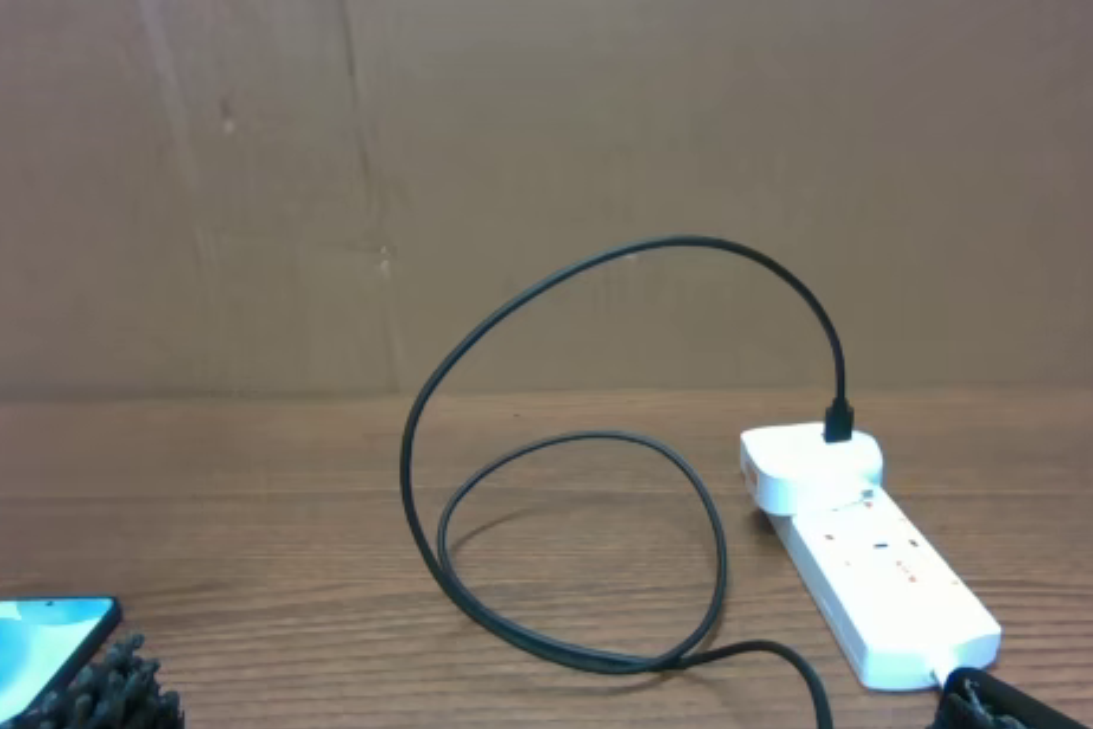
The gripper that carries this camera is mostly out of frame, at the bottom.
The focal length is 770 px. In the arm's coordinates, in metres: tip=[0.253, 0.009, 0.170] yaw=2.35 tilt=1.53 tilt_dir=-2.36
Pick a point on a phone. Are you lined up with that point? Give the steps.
Phone: at (27, 642)
Going straight down, the gripper lands: below the image
Gap right in the image ≈ -0.270 m
Gap up in the image ≈ 0.210 m
Image right, in the arm's axes = (cos(yaw), sin(yaw)) = (cos(2.35), sin(2.35)) = (-0.703, 0.711)
Image up, in the arm's axes = (-sin(yaw), cos(yaw)) = (-0.711, -0.703)
Move = gap right × image right + gap up × image up = -0.270 × (-0.703, 0.711) + 0.210 × (-0.711, -0.703) = (0.041, -0.340) m
Target = tip + move = (0.253, 0.009) + (0.041, -0.340) = (0.294, -0.331) m
Length of the move = √(0.041² + (-0.340)²) = 0.342 m
Lined up (within 0.02 m)? 0.342 ≥ 0.02, so no
